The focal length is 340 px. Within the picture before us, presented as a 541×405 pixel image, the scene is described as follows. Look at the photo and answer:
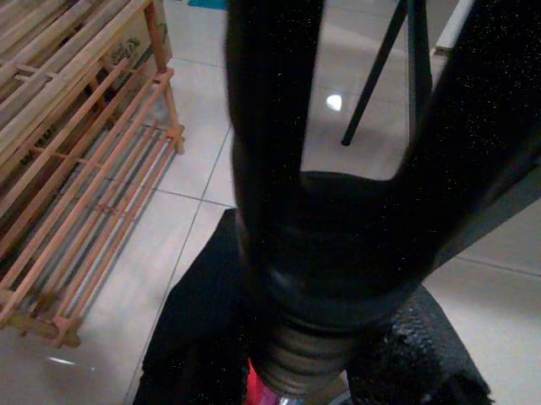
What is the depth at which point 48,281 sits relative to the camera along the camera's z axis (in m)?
0.703

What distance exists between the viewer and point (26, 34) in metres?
0.498

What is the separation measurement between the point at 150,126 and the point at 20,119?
1.684 ft

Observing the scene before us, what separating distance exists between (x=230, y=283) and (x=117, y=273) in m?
0.790

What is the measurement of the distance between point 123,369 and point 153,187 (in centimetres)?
42.2

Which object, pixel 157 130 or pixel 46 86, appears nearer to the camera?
pixel 46 86

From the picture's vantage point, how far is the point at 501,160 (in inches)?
1.73

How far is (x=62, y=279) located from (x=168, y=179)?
13.19 inches

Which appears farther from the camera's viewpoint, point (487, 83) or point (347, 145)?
point (347, 145)

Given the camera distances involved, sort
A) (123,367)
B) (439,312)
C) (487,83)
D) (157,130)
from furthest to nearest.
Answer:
(157,130) > (123,367) > (439,312) > (487,83)

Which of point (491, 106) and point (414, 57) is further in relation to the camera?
point (414, 57)

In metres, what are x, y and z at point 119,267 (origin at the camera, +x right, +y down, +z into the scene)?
(-0.346, 0.150, 0.769)

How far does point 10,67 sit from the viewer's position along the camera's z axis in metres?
0.442

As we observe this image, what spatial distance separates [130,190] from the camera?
32.41 inches

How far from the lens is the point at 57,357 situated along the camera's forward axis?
67.0 cm

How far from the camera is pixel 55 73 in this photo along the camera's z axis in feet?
1.449

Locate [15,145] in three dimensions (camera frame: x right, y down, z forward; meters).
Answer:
(-0.297, -0.064, 0.393)

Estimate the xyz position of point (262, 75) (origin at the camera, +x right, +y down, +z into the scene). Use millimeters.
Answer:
(-1, -15, 40)

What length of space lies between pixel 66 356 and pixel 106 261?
191 mm

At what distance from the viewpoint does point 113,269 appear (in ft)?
2.509

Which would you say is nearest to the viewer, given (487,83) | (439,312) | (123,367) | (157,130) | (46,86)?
(487,83)

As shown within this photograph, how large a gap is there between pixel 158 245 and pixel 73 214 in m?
0.231

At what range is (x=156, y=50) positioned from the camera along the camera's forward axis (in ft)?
2.259
